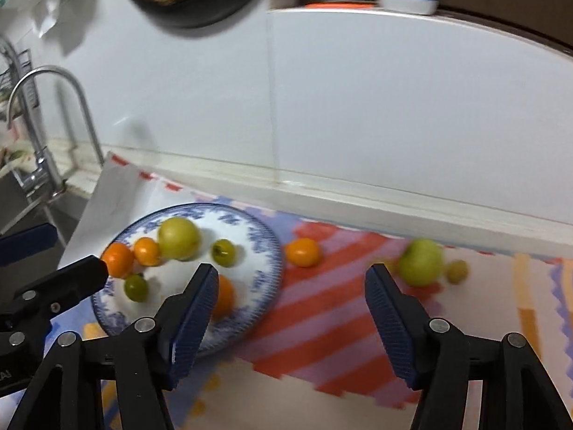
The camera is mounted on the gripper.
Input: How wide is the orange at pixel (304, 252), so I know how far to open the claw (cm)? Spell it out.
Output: Four centimetres
